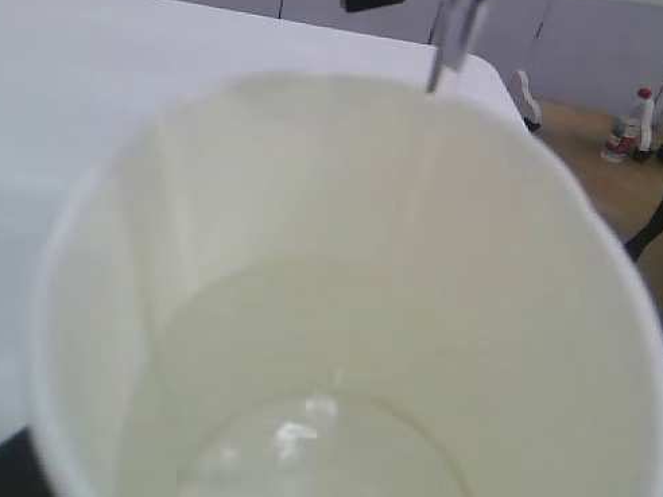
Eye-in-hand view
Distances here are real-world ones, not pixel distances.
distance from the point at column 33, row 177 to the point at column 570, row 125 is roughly two thousand three millimetres
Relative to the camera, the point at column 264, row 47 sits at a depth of four hundred thirty-seven millimetres.
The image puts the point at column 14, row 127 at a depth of three hundred nine millimetres.
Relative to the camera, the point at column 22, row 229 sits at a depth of two hundred fifty-eight millimetres.
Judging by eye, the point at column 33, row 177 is two hundred eighty-four millimetres from the camera.
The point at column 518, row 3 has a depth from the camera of one thousand seven hundred thirty-two millimetres.
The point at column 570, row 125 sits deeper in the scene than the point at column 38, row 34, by one thousand six hundred seventy millimetres.
